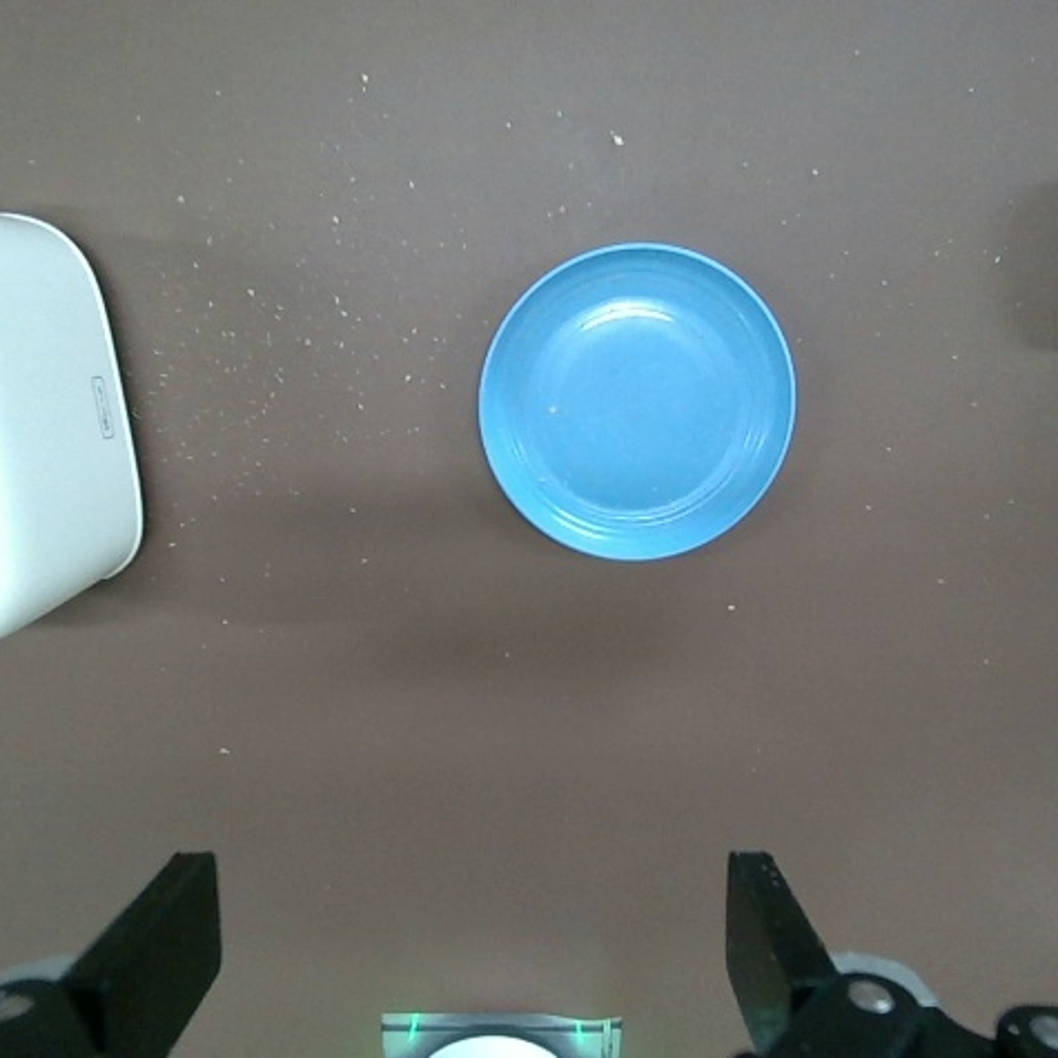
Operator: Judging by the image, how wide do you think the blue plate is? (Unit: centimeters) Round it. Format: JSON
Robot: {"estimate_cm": 20}
